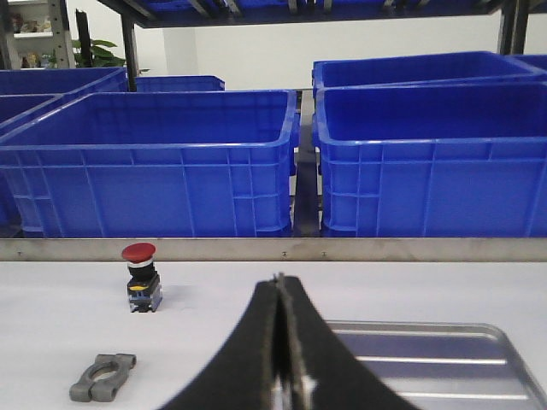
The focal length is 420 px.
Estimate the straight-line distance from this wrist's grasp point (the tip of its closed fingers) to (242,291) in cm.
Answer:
42.8

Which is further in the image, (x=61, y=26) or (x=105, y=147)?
(x=61, y=26)

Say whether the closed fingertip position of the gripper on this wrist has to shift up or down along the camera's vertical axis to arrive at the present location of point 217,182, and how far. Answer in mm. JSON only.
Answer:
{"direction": "up", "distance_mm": 50}

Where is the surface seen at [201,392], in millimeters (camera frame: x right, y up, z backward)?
(-11, -31, -66)

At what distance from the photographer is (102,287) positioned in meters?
0.562

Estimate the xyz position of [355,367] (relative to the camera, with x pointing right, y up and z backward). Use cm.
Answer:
(1.4, -2.9, -7.2)

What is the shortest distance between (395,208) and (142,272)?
0.335 m

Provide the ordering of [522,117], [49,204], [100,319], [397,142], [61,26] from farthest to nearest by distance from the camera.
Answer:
[61,26] → [522,117] → [49,204] → [397,142] → [100,319]

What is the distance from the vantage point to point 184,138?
0.877 meters

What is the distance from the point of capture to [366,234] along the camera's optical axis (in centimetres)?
59.3

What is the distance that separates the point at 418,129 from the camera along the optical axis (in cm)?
81.7

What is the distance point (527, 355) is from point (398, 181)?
9.38 inches

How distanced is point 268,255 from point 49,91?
0.924 metres

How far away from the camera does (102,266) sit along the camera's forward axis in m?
0.619

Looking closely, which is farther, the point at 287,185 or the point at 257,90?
the point at 257,90

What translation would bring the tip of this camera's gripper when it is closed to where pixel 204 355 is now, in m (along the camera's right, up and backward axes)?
(-0.069, -0.128, -0.306)

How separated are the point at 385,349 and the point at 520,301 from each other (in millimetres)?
192

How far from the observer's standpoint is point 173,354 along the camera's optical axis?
1.402ft

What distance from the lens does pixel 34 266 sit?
24.75 inches

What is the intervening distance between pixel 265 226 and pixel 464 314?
27.4cm

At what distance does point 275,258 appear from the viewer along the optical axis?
2.000ft

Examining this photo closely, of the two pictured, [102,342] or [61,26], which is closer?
[102,342]

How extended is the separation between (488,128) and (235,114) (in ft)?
1.588

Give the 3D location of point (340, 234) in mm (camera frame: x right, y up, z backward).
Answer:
(99, -56, -597)

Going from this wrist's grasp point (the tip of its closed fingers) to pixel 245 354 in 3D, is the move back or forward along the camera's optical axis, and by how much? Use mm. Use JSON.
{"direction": "back", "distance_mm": 39}

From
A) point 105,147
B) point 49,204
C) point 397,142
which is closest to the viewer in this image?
point 397,142

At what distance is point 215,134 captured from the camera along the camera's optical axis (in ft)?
2.841
